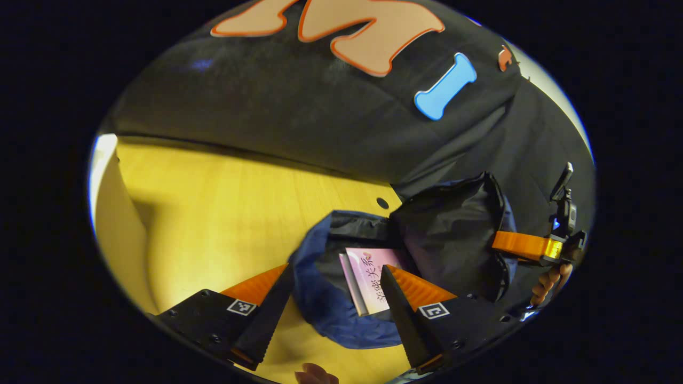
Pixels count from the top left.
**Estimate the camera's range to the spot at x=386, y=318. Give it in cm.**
24.2 centimetres

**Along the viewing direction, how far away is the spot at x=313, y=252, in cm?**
27.1 centimetres

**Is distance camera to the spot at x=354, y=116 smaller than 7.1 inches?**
No

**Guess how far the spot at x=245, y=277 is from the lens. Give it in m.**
0.209 metres

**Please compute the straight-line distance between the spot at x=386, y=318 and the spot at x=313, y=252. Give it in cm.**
21.4 centimetres

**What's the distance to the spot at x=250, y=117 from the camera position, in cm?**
26.1 centimetres

